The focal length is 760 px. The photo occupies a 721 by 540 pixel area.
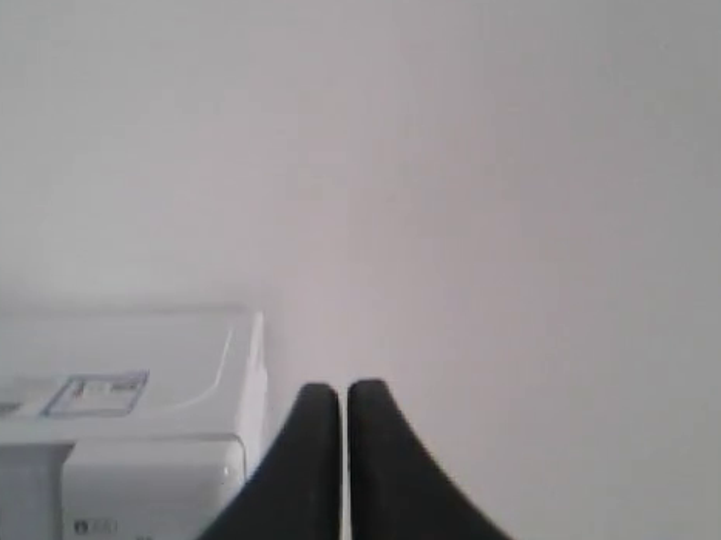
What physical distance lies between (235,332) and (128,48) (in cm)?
24.3

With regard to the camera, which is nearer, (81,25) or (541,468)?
(81,25)

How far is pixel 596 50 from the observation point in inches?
24.50

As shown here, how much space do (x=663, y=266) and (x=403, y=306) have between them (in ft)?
0.75

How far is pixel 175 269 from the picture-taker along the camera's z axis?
2.102ft

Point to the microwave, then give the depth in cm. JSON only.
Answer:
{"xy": [87, 432], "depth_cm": 38.2}

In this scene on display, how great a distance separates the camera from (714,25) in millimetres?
624

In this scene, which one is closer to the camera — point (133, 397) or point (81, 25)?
point (133, 397)

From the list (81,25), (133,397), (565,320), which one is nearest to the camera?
(133,397)

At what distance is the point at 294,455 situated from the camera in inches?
3.63

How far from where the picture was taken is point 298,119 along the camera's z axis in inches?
24.35

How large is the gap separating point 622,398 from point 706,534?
16.3 centimetres

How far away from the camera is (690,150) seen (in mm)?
646

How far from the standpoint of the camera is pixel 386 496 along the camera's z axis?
8.4 centimetres

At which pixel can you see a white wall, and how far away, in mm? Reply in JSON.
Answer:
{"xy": [471, 124], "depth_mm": 629}

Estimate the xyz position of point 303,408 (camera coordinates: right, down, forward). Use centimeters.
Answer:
(-0.8, 1.9, 10.6)

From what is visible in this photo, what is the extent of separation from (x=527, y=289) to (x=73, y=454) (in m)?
0.42

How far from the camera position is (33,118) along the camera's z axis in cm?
60.4

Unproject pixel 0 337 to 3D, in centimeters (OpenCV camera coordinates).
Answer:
(-26.6, 4.9, 56.5)
